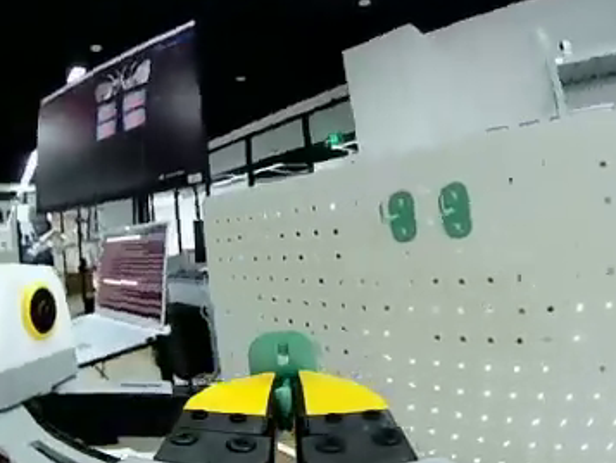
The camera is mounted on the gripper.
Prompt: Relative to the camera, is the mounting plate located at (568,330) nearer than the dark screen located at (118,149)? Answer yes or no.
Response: Yes

